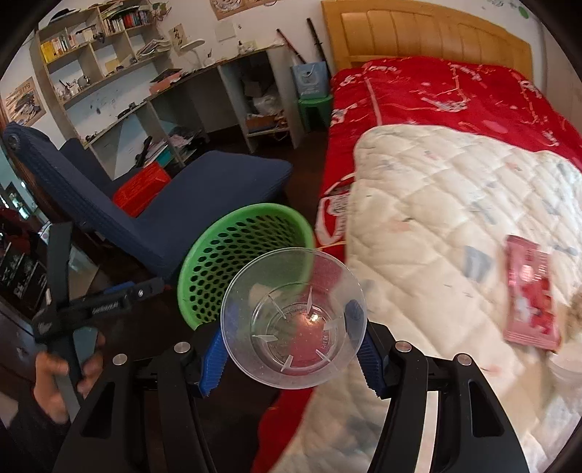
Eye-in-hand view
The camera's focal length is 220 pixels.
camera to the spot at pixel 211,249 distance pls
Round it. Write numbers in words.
forty-six centimetres

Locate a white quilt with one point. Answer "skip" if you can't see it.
454,218

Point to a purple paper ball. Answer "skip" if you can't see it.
skip

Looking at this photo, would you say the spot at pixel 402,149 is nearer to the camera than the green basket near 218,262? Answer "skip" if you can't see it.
yes

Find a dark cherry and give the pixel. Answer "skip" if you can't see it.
skip

